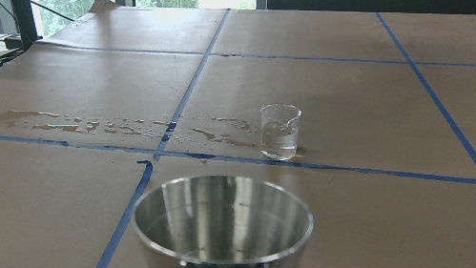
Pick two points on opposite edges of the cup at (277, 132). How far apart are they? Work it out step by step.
Actual span ≈ 4.5 cm
Edge pixels: (261, 132), (298, 132)
Span in pixels = 298 - 261 = 37 px
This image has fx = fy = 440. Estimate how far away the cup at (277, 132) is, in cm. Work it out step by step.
Distance = focal length · actual span / span in pixels = 440 · 4.5 / 37 = 53.5 cm
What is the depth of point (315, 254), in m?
0.42
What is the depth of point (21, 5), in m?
1.07
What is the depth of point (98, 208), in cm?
48.8
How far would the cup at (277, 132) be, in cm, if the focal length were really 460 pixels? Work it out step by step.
Distance = focal length · actual span / span in pixels = 460 · 4.5 / 37 = 55.9 cm
